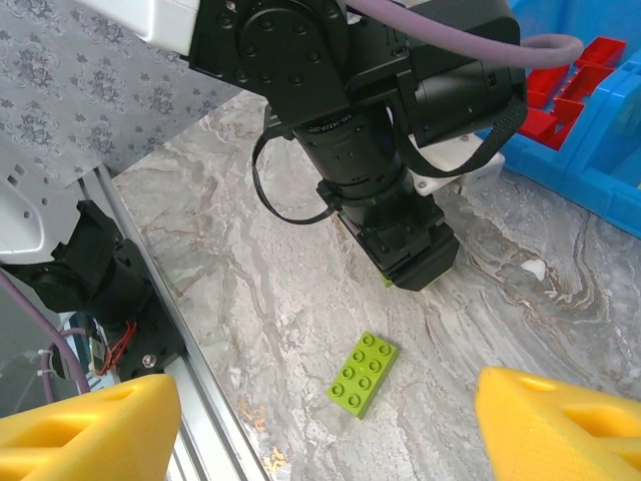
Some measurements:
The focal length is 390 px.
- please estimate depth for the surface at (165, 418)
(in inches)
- About 3.4in.
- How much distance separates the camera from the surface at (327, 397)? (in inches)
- About 13.2in.
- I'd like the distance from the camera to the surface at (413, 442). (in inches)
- About 11.8in.
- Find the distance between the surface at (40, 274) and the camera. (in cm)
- About 33.0cm.
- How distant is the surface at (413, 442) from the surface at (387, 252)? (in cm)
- About 15.1cm.
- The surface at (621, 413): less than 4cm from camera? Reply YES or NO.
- NO.
